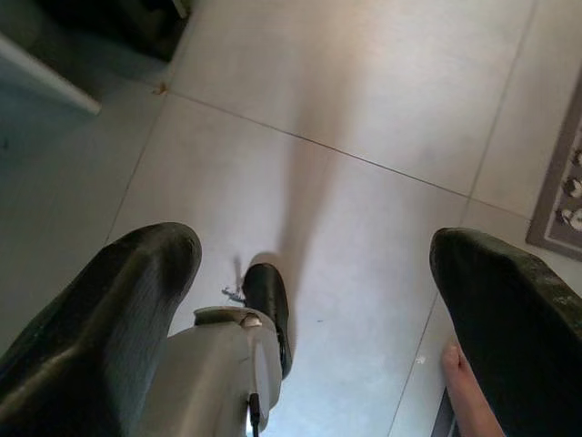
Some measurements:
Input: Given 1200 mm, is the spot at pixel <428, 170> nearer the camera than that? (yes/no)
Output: Yes
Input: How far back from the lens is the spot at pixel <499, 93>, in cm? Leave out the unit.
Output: 64
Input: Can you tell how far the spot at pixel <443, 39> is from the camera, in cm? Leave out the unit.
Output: 65
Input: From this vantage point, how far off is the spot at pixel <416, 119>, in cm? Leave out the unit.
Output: 65
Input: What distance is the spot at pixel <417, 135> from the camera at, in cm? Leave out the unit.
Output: 65
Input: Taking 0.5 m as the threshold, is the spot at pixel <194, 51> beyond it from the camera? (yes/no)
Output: Yes
